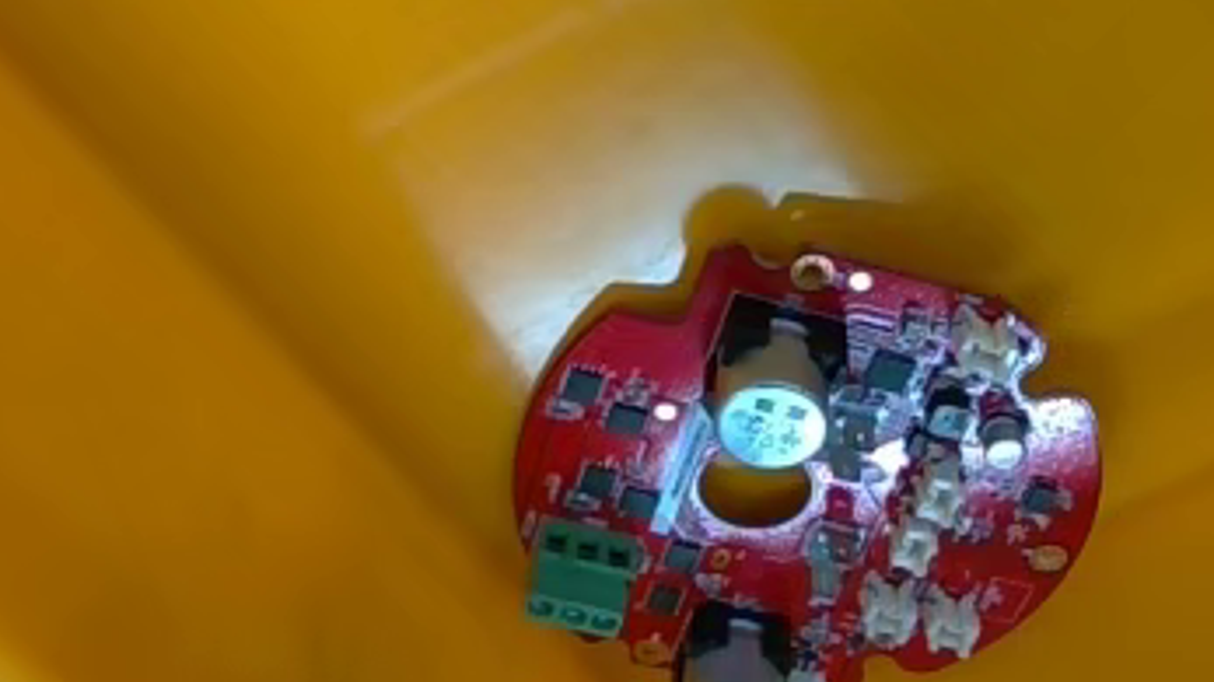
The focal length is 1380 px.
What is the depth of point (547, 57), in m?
0.178
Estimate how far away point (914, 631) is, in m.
0.227
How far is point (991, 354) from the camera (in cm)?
19.3
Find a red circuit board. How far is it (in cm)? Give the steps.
Pixel: (631, 428)
Endpoints: (525, 426), (1092, 513)
Size in pixels = √((1092 - 525)² + (513 - 426)²) = 574 px
Real size ≈ 8.9 cm
Depth = focal length · real size / size in pixels = 1380 · 8.9 / 574 = 21.4 cm
